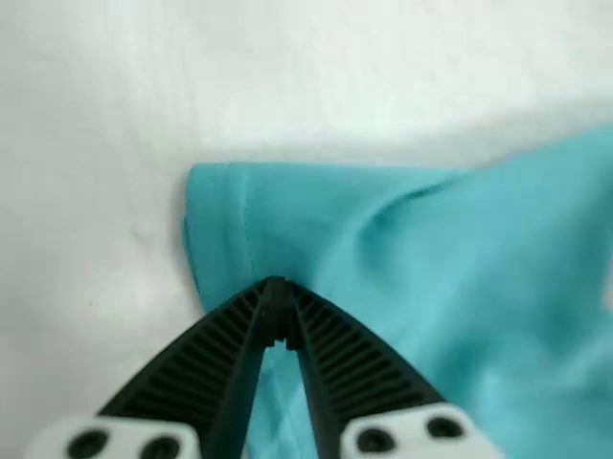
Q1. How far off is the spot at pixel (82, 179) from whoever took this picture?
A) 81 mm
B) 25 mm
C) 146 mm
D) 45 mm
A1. C) 146 mm

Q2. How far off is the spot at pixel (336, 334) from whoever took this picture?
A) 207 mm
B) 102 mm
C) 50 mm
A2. B) 102 mm

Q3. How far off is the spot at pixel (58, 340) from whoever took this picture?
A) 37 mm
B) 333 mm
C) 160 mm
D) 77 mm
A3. C) 160 mm

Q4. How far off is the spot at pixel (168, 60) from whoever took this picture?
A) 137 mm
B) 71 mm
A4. A) 137 mm

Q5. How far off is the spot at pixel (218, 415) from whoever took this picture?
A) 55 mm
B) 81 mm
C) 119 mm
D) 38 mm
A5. B) 81 mm

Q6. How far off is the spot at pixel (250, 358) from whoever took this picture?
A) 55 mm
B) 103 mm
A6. B) 103 mm

